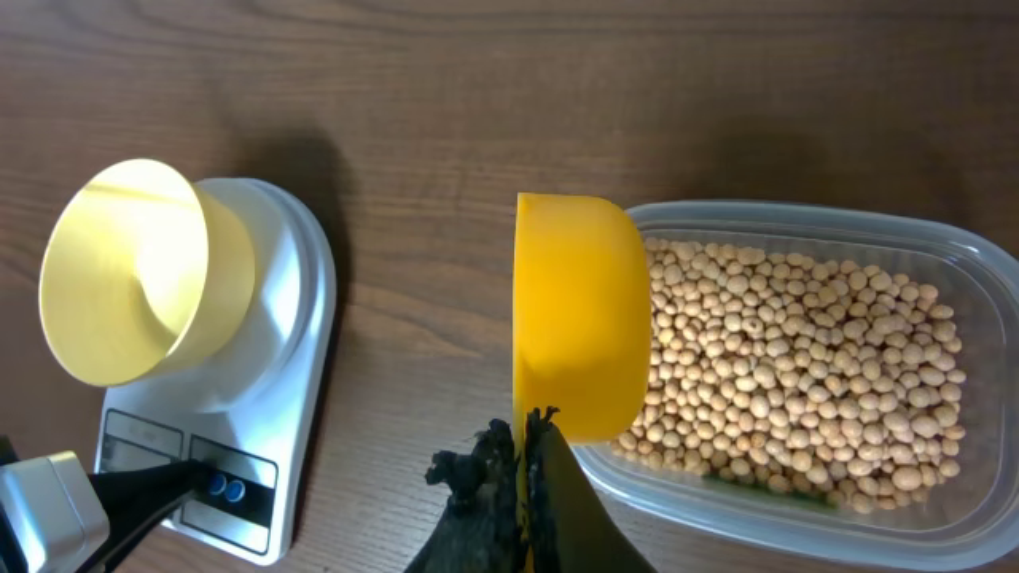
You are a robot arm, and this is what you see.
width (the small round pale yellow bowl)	11.6 centimetres
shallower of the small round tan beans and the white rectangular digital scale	the small round tan beans
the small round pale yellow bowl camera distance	31.6 centimetres
